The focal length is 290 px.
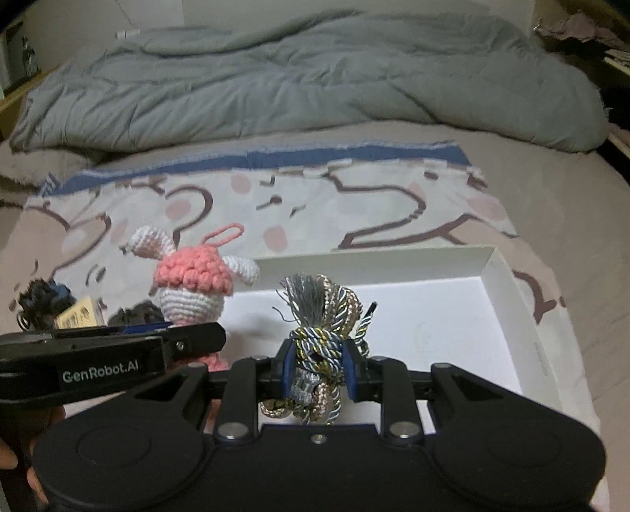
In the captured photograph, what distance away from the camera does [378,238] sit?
1.148ft

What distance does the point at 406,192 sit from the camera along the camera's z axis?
39.9cm

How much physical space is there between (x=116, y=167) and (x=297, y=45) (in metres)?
0.575

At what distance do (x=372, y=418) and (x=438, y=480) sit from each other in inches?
7.72

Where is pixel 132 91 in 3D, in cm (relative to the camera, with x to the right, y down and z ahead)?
(-46.8, -44.9, 50.4)

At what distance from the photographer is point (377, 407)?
0.221 metres

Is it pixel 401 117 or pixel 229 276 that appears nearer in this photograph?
pixel 229 276

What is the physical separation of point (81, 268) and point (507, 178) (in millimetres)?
748

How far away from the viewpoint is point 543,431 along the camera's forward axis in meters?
0.044

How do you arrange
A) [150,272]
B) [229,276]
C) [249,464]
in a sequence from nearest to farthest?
[249,464]
[229,276]
[150,272]

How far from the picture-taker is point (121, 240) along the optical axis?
35.8 cm

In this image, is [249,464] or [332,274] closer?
[249,464]

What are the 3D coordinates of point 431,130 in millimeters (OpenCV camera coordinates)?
(242, -315, 560)

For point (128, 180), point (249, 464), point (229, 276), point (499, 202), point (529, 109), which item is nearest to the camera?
point (249, 464)

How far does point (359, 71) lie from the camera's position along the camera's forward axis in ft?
1.744

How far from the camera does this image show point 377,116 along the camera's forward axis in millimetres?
574

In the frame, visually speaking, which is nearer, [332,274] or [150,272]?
[332,274]

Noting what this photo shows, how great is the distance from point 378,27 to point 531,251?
77.0 centimetres

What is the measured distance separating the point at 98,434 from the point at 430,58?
883mm

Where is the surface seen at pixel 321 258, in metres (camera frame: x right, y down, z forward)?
(0.000, -0.015, 0.280)

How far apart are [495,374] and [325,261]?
20.2 centimetres

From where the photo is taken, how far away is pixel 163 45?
58.1cm

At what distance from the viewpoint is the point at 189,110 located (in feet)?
1.713
